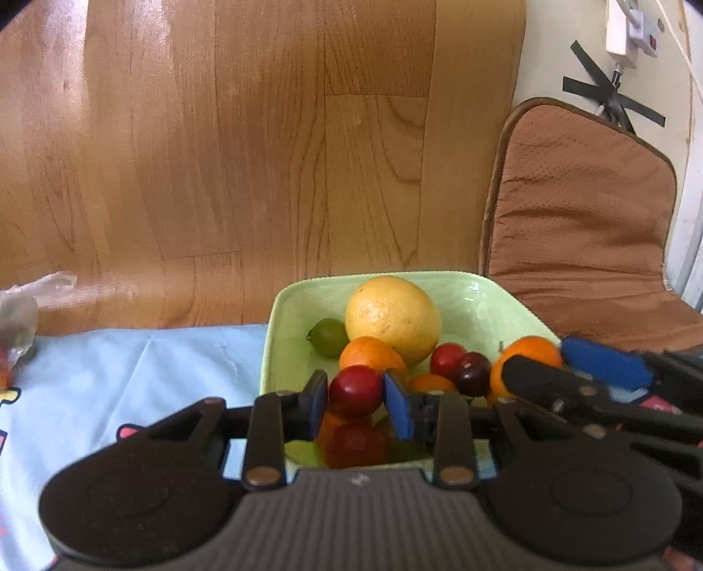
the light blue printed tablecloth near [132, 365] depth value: 23 centimetres
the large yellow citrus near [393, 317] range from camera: 20 centimetres
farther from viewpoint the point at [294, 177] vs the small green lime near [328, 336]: The point at [294, 177]
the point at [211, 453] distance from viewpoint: 7 centimetres
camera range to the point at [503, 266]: 32 centimetres
